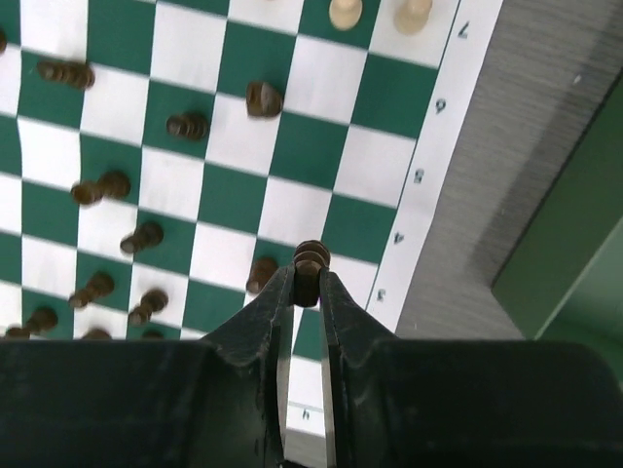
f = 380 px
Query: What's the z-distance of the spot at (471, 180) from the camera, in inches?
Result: Roughly 8.1 in.
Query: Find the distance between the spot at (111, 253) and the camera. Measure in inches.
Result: Estimated at 9.3 in.
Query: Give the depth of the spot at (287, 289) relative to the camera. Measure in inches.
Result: It's 4.8 in away.
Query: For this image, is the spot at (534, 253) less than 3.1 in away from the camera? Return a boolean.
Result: false
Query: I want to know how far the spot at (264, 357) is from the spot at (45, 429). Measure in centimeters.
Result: It comes to 4.0 cm.
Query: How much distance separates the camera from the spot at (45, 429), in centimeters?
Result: It's roughly 3.0 cm from the lens.
